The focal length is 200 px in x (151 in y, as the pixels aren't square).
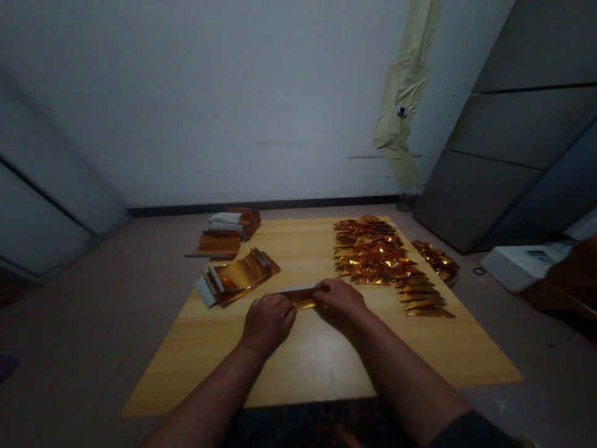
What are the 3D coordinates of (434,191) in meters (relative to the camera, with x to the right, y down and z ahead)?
(0.982, -0.313, 1.318)

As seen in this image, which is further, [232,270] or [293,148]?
[293,148]

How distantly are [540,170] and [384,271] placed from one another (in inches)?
40.46

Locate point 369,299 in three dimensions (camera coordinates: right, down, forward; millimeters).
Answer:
(159, 224, 426)

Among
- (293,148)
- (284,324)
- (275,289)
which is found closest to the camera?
(284,324)

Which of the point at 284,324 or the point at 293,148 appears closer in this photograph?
the point at 284,324

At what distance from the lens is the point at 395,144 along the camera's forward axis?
1.43 metres

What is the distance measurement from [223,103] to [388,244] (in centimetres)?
150.4

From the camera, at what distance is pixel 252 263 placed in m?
0.52

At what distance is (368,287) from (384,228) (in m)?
0.29

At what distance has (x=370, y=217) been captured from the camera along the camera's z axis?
0.72 meters

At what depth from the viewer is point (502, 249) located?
0.97m

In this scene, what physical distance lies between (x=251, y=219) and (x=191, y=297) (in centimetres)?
32.7

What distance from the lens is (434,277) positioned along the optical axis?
1.509 feet

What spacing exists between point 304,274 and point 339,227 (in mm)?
261

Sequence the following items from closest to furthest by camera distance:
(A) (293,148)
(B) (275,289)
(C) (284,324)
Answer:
(C) (284,324), (B) (275,289), (A) (293,148)

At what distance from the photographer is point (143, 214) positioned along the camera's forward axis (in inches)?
79.74

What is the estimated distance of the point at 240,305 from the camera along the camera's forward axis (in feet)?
1.46

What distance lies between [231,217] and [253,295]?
0.30 metres

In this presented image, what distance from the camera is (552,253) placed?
0.92 m

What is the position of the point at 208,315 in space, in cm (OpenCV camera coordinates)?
(-18.6, 25.4, 43.4)

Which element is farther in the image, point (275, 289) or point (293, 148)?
point (293, 148)

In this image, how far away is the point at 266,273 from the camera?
1.632 ft
